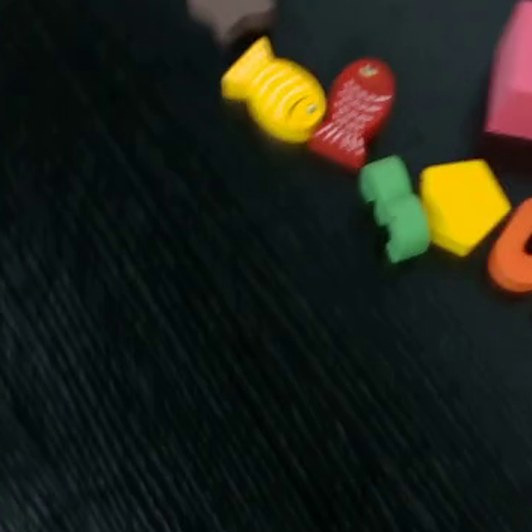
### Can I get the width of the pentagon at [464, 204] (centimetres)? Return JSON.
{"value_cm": 3.0}

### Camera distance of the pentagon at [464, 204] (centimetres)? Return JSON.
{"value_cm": 34.4}

